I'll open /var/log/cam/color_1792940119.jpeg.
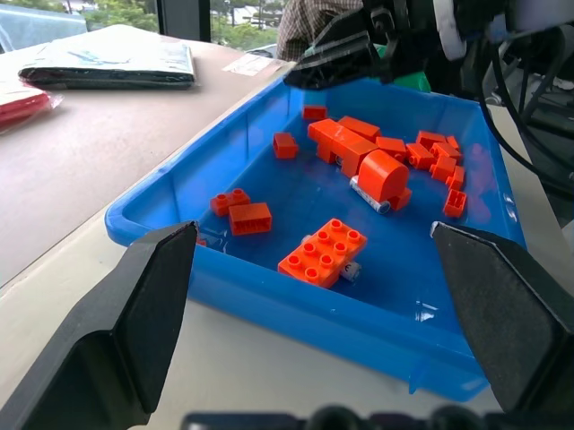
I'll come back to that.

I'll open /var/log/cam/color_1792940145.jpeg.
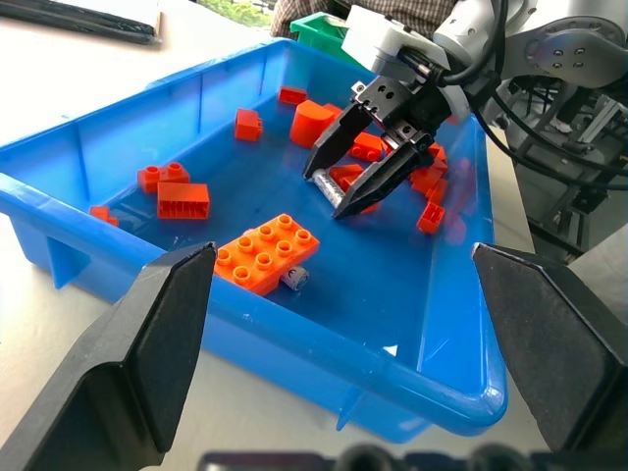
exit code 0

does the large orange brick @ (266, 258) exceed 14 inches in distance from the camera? no
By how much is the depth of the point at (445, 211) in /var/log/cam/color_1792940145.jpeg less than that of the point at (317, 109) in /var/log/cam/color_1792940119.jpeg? 5.2 inches
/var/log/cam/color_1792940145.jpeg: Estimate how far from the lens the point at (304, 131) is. 13.8 inches
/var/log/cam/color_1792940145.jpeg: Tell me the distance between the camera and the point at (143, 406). 2.5 inches
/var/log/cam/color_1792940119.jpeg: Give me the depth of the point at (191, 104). 18.7 inches
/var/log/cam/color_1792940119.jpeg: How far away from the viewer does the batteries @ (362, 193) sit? 12.4 inches
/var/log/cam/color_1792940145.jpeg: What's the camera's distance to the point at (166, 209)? 9.1 inches
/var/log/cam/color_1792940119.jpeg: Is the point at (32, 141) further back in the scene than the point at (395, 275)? yes
